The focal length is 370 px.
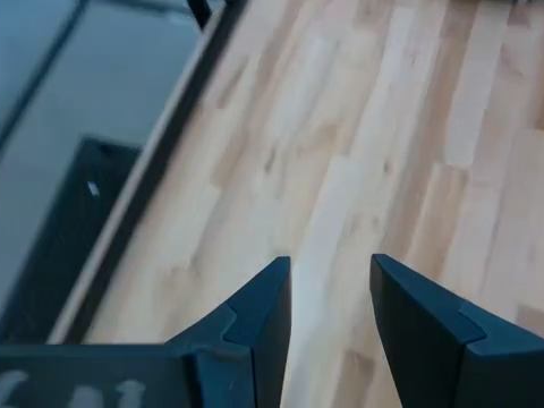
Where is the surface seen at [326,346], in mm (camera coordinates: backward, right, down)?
(-428, 65, 168)

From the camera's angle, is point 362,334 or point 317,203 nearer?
point 362,334

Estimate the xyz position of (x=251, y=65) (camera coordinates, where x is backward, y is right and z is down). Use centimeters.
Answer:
(-57.4, -3.2, -21.5)

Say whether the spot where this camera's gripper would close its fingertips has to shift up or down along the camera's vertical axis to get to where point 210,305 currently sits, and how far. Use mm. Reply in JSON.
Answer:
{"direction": "down", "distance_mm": 109}

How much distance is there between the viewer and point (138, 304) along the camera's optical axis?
491 millimetres

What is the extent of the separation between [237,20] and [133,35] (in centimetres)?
142.0

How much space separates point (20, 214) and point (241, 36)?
145.8 cm

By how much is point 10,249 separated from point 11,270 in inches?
3.43

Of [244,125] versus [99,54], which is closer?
[244,125]

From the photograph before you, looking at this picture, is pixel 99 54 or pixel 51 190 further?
pixel 99 54

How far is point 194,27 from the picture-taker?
1719 mm

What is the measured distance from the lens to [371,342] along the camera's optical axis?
1.376 ft

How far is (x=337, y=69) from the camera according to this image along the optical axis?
54.2 centimetres

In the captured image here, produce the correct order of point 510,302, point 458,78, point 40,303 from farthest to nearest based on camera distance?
point 40,303
point 458,78
point 510,302

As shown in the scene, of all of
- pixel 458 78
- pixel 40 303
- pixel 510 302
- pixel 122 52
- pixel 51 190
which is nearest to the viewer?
pixel 510 302

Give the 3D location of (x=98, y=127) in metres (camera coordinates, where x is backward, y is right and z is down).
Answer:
(-1.657, -0.761, -0.335)

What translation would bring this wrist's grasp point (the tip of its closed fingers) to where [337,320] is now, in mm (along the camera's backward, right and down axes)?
(-326, 62, 119)

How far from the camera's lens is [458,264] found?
42.5 cm

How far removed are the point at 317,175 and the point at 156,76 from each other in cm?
141.5

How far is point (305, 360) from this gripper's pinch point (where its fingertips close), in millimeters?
360

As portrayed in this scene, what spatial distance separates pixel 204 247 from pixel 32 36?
2.044 m

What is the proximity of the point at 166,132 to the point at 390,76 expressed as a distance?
33.6 cm

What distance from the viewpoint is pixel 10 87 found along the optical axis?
6.079 feet

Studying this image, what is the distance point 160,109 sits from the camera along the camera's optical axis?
1.609 m

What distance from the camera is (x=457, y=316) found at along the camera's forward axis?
6.5cm

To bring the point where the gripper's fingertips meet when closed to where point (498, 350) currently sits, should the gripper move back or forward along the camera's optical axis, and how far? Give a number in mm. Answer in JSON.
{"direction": "back", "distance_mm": 56}

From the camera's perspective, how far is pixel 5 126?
1.778 metres
